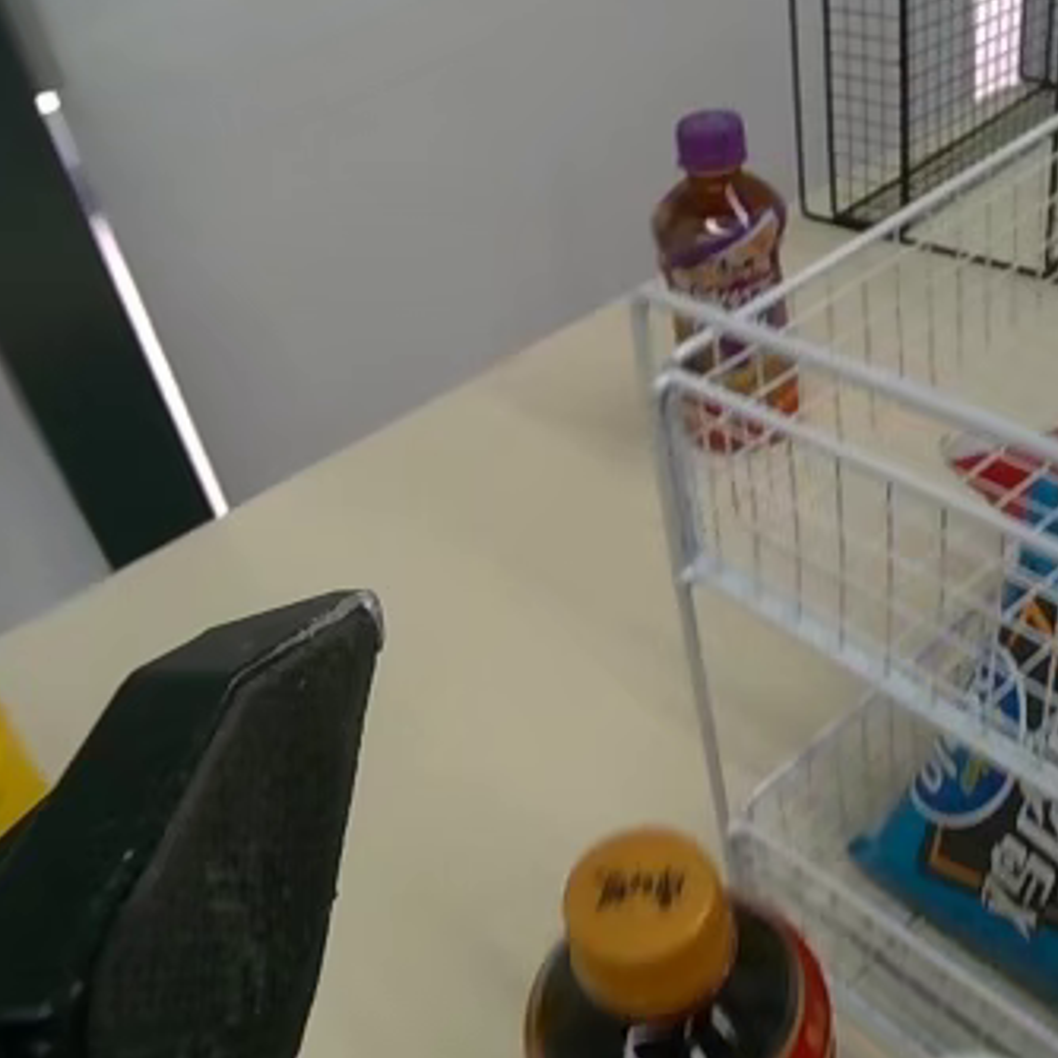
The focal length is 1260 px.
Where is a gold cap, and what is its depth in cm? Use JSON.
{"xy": [650, 932], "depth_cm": 22.2}
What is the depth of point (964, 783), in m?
0.345
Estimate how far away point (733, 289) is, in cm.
55.2
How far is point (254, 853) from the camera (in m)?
0.074
